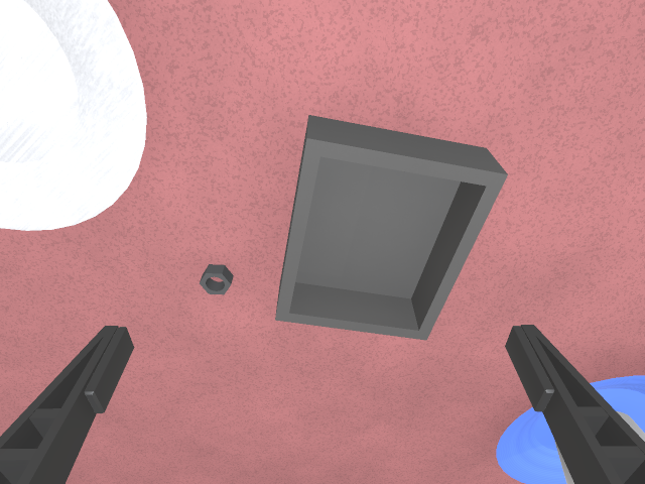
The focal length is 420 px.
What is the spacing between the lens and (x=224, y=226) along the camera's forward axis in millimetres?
230

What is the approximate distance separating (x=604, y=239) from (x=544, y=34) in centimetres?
12.3

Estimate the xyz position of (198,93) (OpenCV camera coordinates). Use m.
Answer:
(-0.056, -0.067, 0.188)

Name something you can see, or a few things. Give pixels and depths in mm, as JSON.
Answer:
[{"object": "nut", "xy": [214, 284], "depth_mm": 250}, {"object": "tray", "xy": [381, 227], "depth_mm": 226}]

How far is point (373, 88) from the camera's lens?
18.7cm

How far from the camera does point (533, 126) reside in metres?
0.20

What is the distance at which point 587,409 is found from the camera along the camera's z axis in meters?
0.09

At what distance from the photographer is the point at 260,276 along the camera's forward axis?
0.25 m

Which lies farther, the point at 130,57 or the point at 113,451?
the point at 113,451

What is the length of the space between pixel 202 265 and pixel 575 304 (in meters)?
0.23

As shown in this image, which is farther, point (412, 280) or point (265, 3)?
point (412, 280)

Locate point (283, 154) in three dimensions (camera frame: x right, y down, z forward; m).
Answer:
(-0.019, -0.043, 0.205)

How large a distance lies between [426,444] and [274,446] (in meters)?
0.13

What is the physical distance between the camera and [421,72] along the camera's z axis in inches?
7.20

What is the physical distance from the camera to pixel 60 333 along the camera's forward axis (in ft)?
0.92

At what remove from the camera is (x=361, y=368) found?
0.985 feet

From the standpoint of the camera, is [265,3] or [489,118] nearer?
[265,3]

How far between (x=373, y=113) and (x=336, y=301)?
10.7 cm
